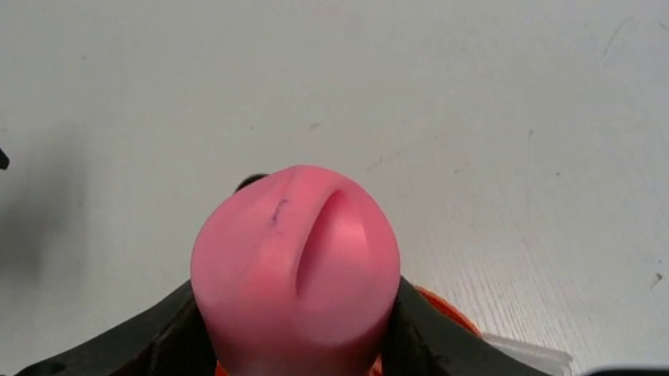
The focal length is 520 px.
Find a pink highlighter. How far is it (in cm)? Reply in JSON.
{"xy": [294, 263], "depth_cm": 9.8}
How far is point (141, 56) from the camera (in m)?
0.50
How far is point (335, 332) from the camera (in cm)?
10.2
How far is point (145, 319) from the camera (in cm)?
10.3
